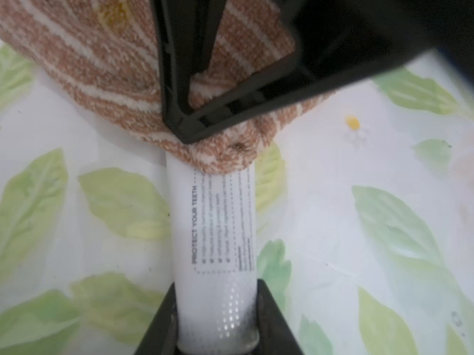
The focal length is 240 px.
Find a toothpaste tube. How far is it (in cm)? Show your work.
Location: (215, 227)
Endpoints: (173, 256), (256, 254)
Apparent span = √((256 - 173)² + (256 - 254)²) = 83 px
Real span ≈ 3.1 cm
Depth = focal length · real span / apparent span = 240 · 3.1 / 83 = 9.0 cm
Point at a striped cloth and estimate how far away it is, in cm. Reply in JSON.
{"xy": [93, 40], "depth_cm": 10.0}
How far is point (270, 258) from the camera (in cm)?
10.5
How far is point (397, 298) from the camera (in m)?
0.11
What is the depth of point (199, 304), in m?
0.08
